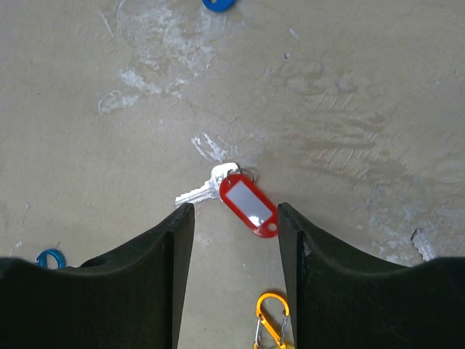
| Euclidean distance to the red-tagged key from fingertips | 3.2 cm |
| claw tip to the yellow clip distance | 9.2 cm |
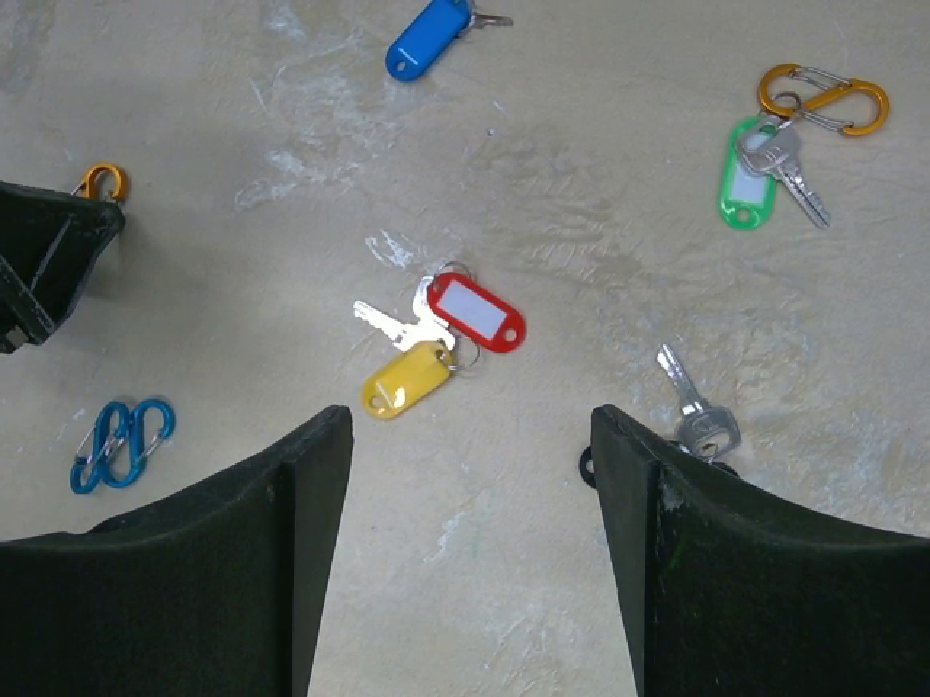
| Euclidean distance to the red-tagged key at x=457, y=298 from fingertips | 12.0 cm |
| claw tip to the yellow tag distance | 11.6 cm |
